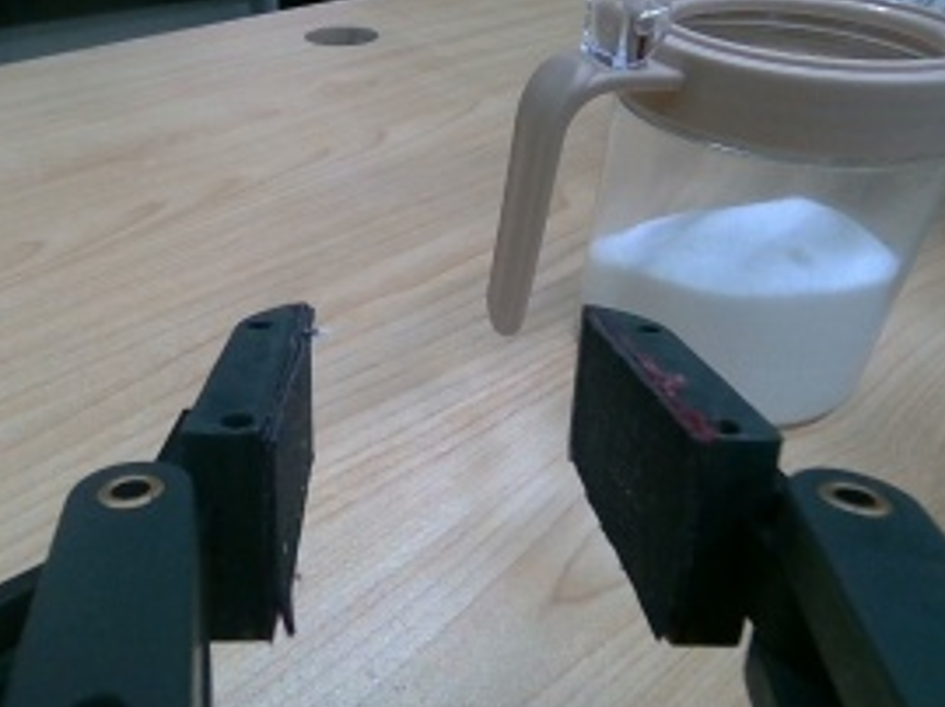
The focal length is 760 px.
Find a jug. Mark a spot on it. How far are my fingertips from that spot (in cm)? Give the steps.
Where the fingertips would meet: at (436, 376), depth ≈ 11.4 cm
Jug: at (806, 96), depth ≈ 14.7 cm
Forward = object depth - fingertip depth = 14.7 - 11.4 = 3.3 cm
Right of the fingertips ≈ 7.5 cm
Down from the fingertips ≈ -5.2 cm
Total distance = sqrt(forward^2 + right^2 + down^2) = sqrt(3.3^2 + 7.5^2 + (-5.2)^2) = 9.7 cm
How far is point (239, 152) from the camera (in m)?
0.349
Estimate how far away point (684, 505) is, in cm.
7.3
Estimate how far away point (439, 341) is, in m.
0.232
